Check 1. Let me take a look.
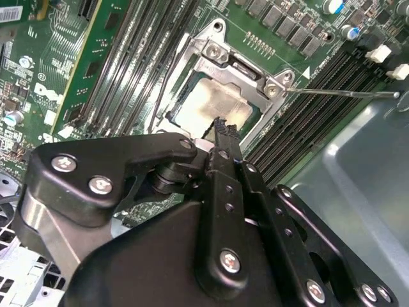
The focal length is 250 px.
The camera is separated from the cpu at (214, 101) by 17 centimeters.
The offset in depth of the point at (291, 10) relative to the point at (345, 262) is 6 centimeters.
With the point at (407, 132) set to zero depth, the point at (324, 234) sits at -5 centimeters.
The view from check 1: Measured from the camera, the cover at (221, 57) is 16 centimeters away.
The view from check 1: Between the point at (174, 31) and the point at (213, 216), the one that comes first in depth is the point at (213, 216).
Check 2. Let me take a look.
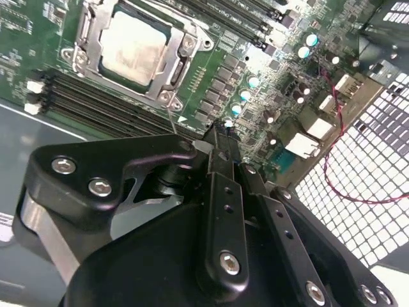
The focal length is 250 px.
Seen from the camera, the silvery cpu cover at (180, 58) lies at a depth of 19 centimeters.
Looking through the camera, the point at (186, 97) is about 21 centimeters away.
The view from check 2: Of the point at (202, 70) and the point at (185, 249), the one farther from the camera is the point at (202, 70).
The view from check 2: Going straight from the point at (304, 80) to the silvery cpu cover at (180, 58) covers 10 centimeters.
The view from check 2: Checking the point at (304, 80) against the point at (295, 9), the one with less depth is the point at (295, 9).
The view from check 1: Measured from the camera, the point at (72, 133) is 19 centimeters away.
